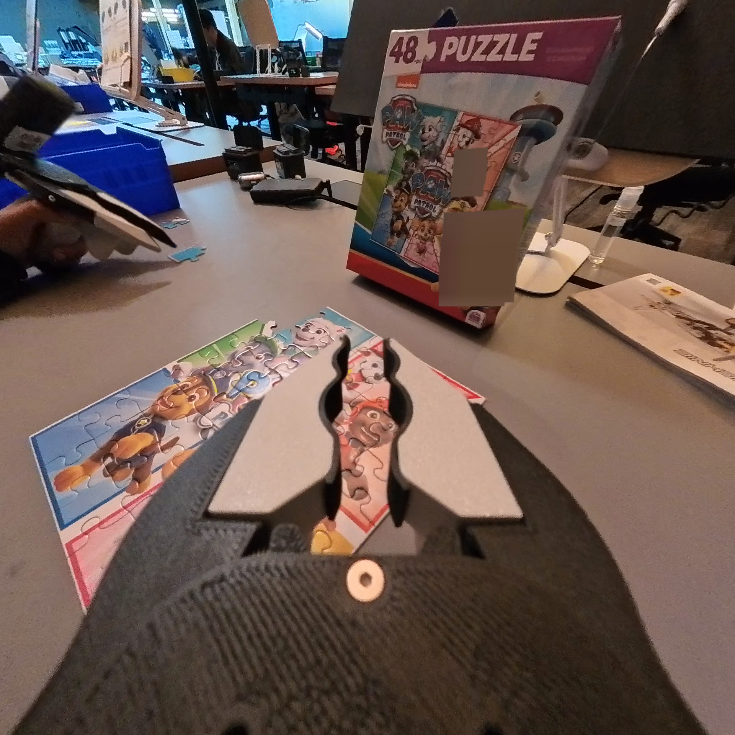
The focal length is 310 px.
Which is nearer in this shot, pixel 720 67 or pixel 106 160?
pixel 720 67

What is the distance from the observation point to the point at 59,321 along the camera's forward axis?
0.333m

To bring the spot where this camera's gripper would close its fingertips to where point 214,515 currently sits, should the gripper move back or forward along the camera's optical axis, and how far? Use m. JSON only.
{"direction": "back", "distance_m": 0.089}

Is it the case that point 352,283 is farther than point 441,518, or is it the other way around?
point 352,283

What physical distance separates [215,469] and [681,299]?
18.08 inches

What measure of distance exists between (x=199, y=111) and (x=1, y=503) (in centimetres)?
470.1

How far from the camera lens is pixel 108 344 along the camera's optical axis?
0.305m

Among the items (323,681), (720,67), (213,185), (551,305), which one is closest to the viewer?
(323,681)

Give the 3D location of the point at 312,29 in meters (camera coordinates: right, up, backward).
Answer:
(-0.831, 5.083, -4.634)

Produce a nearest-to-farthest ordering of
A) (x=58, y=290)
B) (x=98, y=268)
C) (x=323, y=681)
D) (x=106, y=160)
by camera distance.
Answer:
1. (x=323, y=681)
2. (x=58, y=290)
3. (x=98, y=268)
4. (x=106, y=160)

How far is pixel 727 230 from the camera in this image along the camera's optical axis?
208.6 centimetres

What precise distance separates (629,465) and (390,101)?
1.182ft

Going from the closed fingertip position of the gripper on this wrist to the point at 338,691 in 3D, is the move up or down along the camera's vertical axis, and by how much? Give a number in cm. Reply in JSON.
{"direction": "down", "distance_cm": 5.6}

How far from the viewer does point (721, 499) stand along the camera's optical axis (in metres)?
0.191

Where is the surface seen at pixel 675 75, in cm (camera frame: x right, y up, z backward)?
(21.4, 20.2, -21.4)

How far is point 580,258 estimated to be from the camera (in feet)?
1.322

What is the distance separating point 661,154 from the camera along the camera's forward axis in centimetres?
22.9

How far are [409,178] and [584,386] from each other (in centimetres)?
24.5

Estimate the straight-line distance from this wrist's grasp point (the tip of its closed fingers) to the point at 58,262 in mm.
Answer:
465

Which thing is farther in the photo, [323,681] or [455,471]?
[455,471]

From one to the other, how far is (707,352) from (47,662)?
0.490m

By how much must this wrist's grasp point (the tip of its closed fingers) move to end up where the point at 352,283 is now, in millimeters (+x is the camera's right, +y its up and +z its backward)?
(-19, 89, -227)

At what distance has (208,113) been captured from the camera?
3.409 meters

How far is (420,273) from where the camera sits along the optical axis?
31.2 cm

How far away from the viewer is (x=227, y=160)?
0.675m

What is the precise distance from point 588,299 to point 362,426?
28.6cm

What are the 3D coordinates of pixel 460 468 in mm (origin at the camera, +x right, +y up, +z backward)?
(22, -24, -73)
